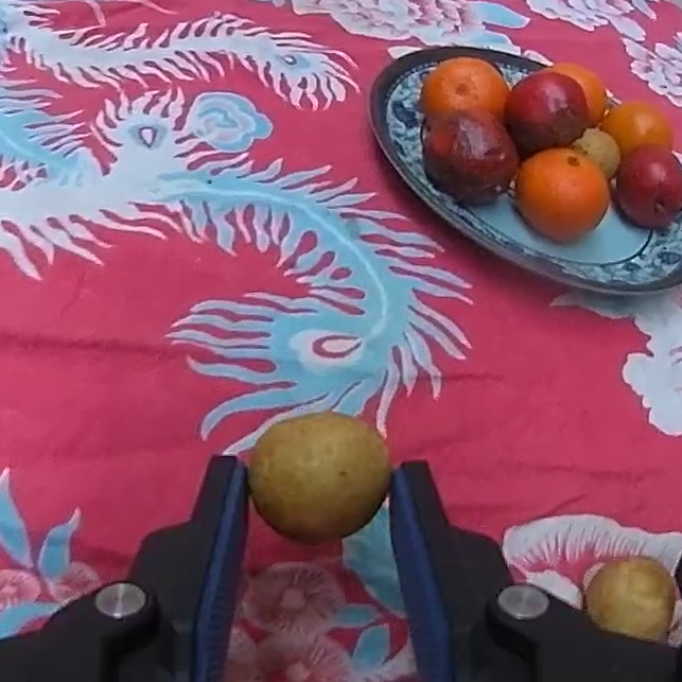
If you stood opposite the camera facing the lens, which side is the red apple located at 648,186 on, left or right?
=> left
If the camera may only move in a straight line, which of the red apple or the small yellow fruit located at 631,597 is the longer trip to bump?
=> the red apple
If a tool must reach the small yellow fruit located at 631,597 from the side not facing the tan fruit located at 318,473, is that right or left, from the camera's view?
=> right
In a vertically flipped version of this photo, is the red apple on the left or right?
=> right
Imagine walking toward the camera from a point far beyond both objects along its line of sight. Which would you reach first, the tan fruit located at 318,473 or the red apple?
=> the red apple
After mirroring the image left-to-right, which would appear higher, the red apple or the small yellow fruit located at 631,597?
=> the red apple
